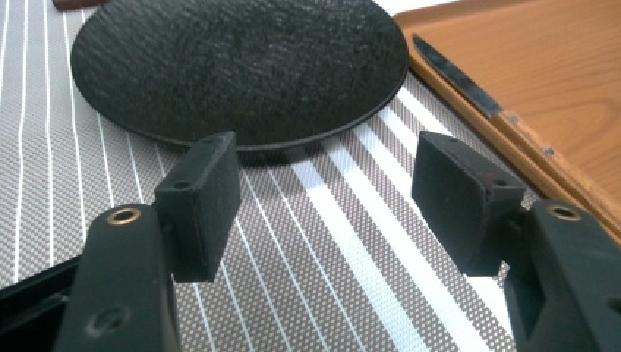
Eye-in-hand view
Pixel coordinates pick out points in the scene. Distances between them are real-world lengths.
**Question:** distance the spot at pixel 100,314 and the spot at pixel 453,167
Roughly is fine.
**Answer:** 9 cm.

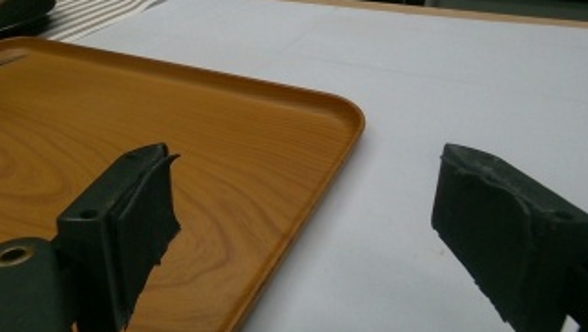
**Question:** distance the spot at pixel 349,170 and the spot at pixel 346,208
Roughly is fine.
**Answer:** 3 cm.

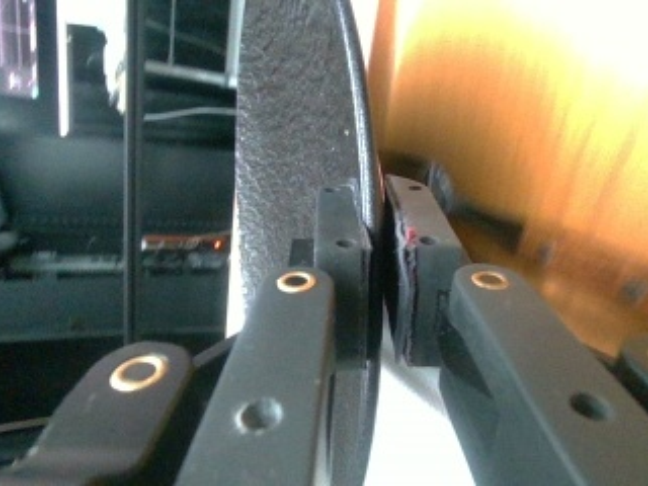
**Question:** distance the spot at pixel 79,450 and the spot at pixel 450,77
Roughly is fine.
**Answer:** 18 cm.

